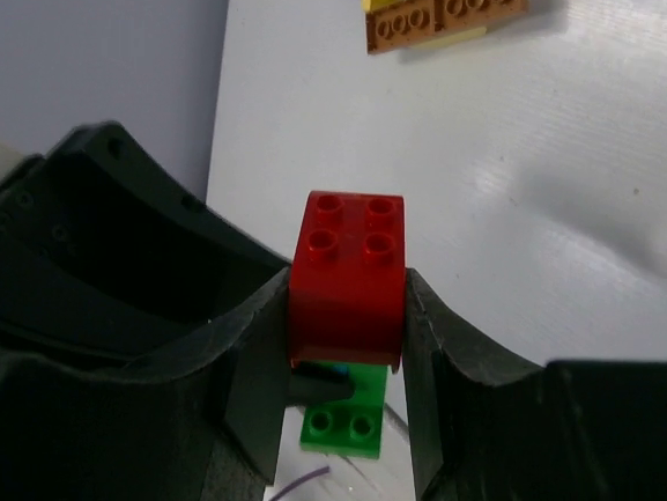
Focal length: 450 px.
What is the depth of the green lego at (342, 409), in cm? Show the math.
Actual size ≈ 2.6 cm
Opposite edges: (313, 407), (382, 413)
Apparent size = √((382 - 313)² + (413 - 407)²) = 69 px
Depth = focal length × actual size / apparent size = 450 × 2.6 / 69 = 17.0 cm
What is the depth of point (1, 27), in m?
0.460
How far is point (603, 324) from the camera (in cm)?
27.7
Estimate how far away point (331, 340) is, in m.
0.128
